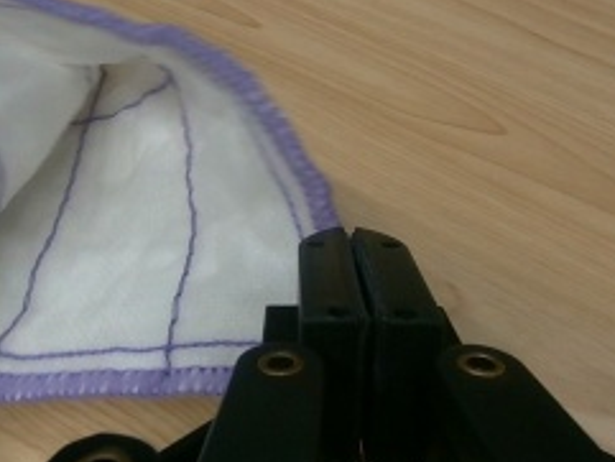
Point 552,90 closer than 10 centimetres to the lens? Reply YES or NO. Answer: NO
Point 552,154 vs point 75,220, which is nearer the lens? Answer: It looks like point 75,220 is nearer.
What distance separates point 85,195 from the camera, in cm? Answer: Estimated at 14.5 centimetres.
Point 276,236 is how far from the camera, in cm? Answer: Somewhere near 12.6 centimetres.
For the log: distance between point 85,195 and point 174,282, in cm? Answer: Around 4.3 centimetres.
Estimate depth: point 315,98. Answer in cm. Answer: Roughly 19.2 centimetres.
